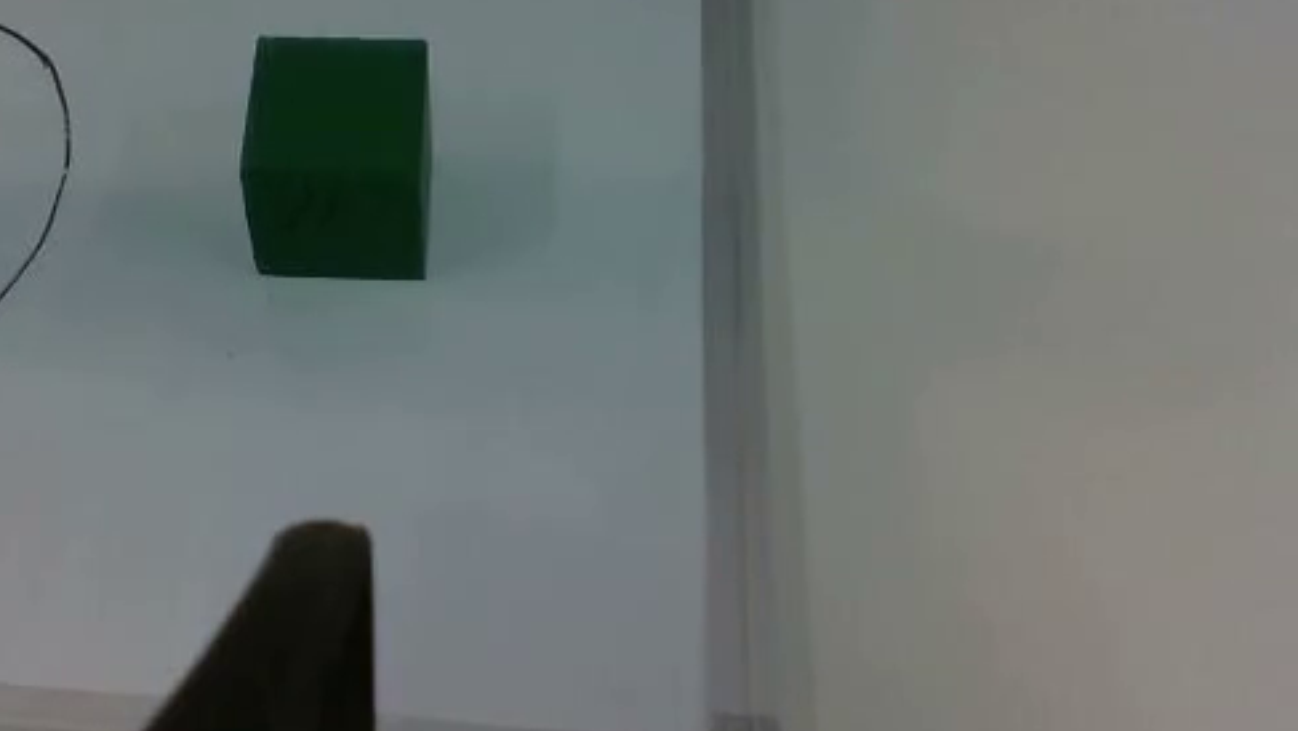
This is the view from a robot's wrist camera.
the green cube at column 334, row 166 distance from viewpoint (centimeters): 43
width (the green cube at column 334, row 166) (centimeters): 5
